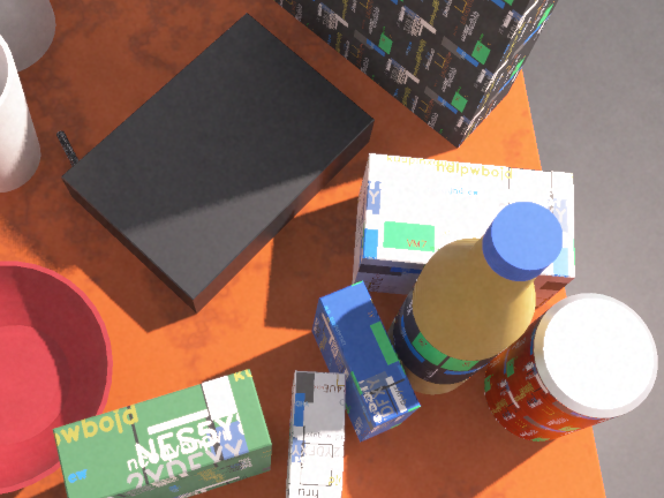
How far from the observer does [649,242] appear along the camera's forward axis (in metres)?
1.47

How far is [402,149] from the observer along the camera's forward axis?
63.1 centimetres

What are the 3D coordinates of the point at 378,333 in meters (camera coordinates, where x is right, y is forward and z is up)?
(0.026, 0.503, -0.047)

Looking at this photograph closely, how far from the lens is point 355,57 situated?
0.64 m

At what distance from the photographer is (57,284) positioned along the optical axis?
54.9cm

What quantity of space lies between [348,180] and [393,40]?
0.330 feet

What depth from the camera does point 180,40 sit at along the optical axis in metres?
0.65

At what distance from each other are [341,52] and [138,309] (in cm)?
23.3

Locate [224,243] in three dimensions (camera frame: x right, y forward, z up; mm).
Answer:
(-68, 562, 3)

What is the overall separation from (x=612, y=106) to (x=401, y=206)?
112.1 centimetres

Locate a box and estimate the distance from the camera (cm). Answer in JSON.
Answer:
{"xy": [219, 160], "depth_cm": 57.9}

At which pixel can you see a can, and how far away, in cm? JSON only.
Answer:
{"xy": [572, 369], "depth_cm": 46.6}

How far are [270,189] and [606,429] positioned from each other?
3.186 feet

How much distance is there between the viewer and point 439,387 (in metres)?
0.55

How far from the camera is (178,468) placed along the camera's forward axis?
1.318 ft

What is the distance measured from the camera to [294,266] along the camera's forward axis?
599mm
